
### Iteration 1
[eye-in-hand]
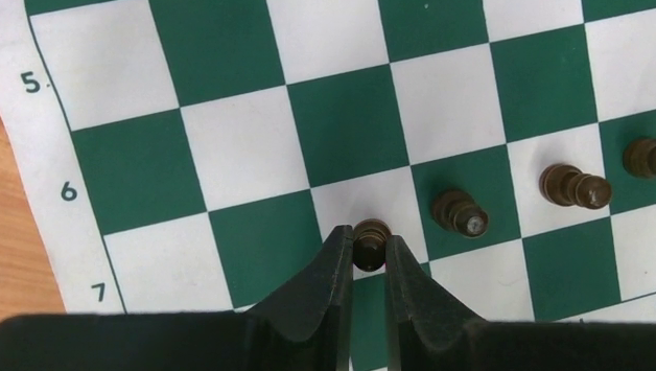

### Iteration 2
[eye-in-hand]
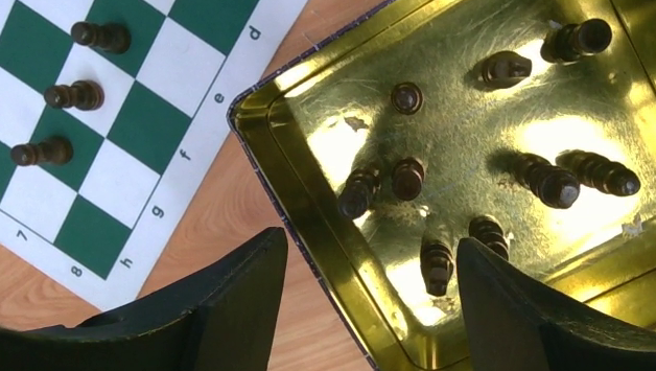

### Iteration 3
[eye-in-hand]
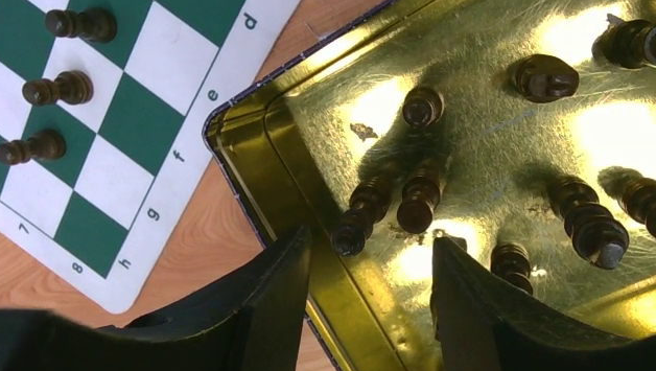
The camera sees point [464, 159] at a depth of 18.4 centimetres.
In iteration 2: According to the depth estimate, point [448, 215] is 22.6 centimetres from the camera.
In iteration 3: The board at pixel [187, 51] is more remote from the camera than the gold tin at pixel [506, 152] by 3.0 centimetres.
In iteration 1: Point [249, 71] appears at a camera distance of 15.7 centimetres.
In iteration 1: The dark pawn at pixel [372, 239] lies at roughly 14.5 centimetres from the camera.
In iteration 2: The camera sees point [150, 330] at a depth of 6.8 centimetres.
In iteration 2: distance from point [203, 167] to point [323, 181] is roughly 6.5 centimetres
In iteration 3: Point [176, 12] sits 20.5 centimetres from the camera.
